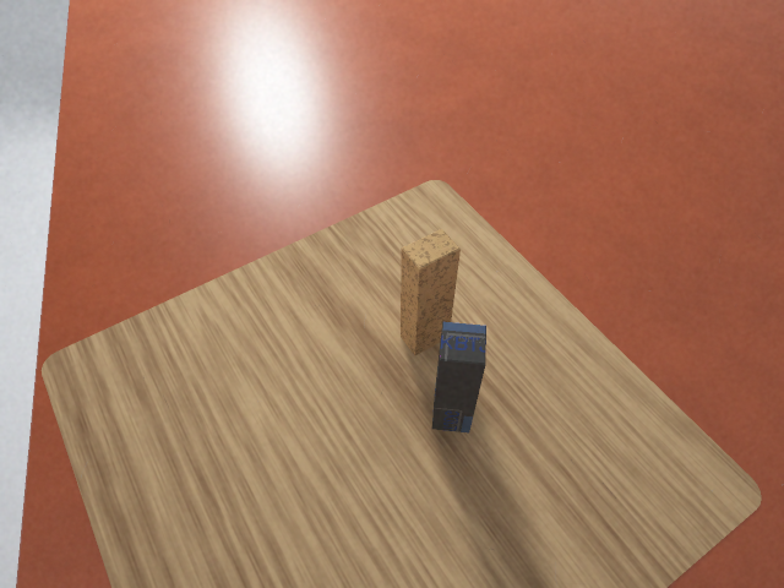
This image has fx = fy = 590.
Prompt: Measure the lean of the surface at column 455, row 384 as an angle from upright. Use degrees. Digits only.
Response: 0

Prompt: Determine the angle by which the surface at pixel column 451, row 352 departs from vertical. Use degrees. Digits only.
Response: 90

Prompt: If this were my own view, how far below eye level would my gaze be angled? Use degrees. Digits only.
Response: 53

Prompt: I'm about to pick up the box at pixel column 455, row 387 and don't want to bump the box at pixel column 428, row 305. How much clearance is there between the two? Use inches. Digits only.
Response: 1.3

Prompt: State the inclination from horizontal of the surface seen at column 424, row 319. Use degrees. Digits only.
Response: 90

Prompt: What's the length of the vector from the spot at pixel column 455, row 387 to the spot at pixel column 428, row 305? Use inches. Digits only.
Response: 2.5

